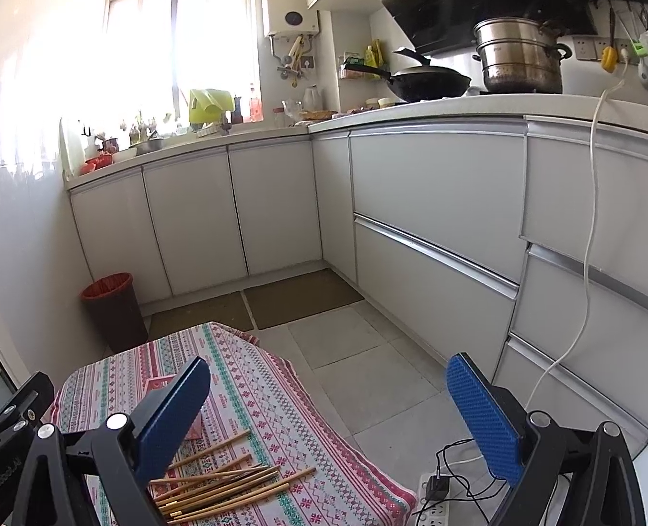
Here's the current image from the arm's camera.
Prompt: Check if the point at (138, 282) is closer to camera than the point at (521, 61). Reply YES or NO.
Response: NO

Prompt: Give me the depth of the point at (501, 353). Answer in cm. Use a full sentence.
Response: The point at (501, 353) lies at roughly 58.1 centimeters from the camera.

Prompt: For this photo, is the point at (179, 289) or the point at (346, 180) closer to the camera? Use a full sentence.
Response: When the point at (179, 289) and the point at (346, 180) are compared by distance to the camera, the closer is the point at (346, 180).

